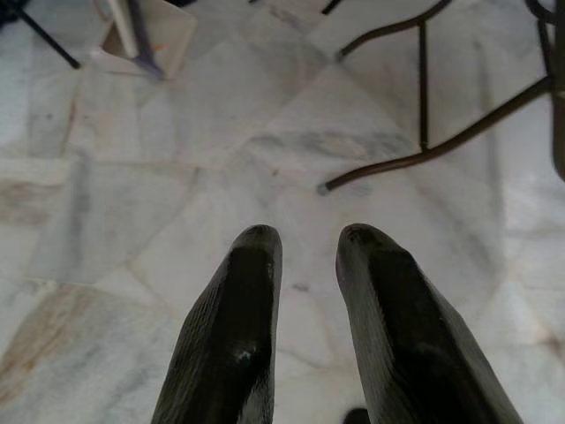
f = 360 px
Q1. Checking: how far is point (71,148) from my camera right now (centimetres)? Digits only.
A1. 96.2

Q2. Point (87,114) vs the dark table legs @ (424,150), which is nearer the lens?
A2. dark table legs @ (424,150)

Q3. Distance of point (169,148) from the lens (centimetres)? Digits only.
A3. 92.7

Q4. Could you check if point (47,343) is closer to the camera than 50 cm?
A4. no

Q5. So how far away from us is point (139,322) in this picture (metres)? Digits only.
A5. 0.758

